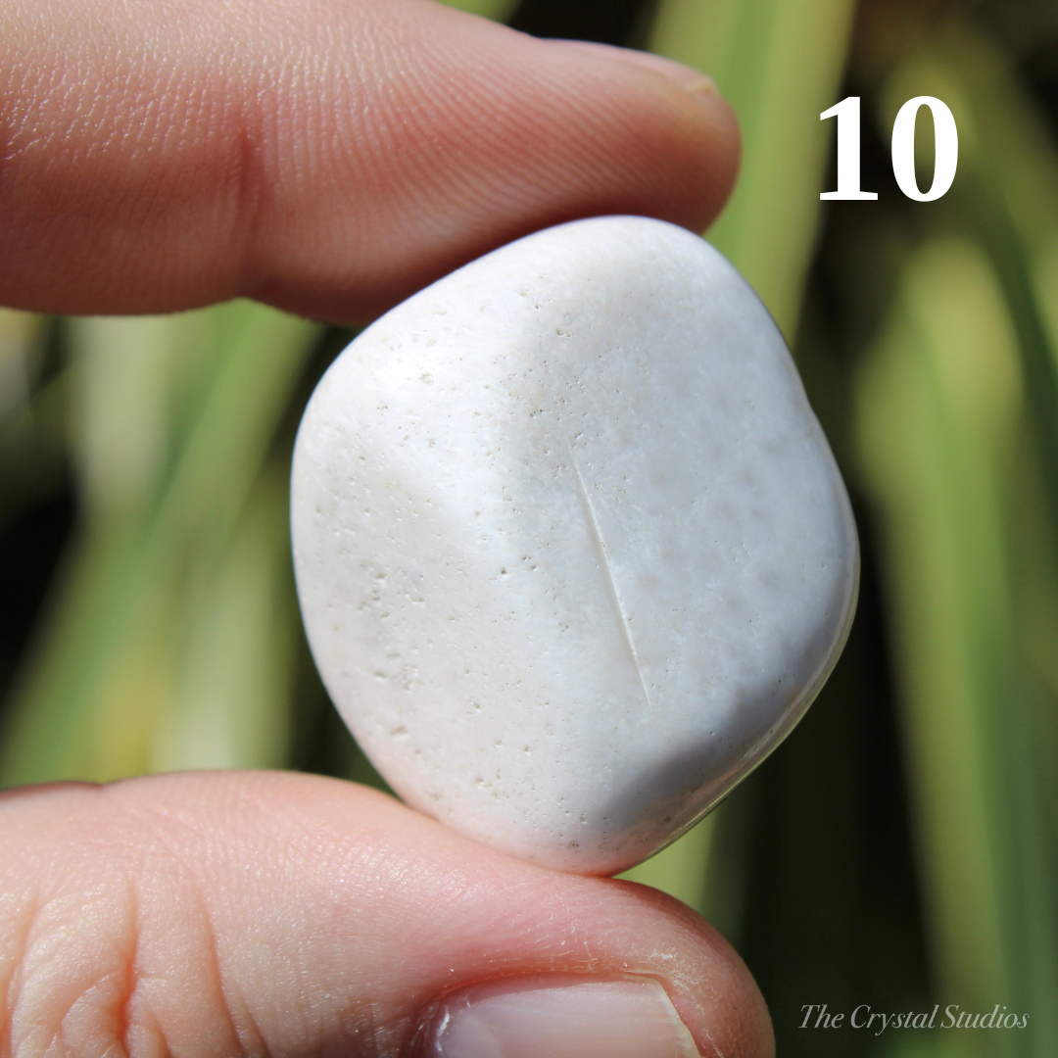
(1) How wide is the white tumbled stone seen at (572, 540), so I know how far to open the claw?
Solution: 0.028 metres.
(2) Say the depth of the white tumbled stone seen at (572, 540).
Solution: 0.077 metres.
